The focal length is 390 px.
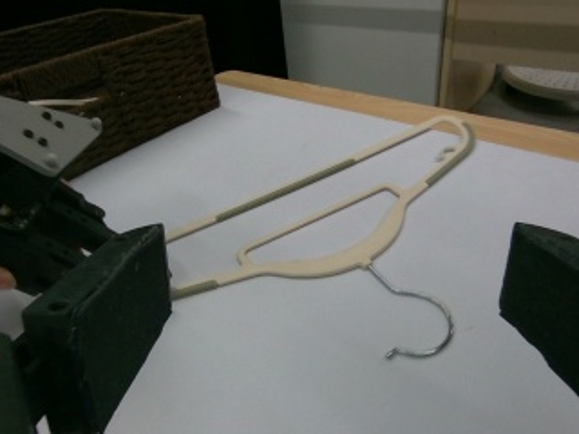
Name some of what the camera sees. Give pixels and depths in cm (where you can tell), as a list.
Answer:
- hook (451, 324): 23.7 cm
- hanger (342, 263)

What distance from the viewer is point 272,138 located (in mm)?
460

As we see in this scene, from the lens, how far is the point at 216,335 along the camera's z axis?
257 millimetres

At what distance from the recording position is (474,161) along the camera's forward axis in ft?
1.204

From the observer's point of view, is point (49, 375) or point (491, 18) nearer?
point (49, 375)

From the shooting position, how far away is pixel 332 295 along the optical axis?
269 millimetres

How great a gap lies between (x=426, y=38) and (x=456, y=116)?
108.2cm

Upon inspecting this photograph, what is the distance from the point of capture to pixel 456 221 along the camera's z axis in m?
0.308

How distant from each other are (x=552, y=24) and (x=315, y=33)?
0.866 metres

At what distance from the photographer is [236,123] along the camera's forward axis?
508 millimetres

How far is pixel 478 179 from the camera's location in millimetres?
345

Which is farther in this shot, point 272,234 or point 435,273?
point 272,234

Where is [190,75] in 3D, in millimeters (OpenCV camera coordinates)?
(-127, -183, 510)

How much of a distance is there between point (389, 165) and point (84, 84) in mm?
337

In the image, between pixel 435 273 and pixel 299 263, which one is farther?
pixel 299 263

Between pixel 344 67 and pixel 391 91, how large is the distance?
230 millimetres

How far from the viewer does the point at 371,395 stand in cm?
21.1

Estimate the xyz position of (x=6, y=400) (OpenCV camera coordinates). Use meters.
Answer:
(-0.035, 0.023, 0.049)
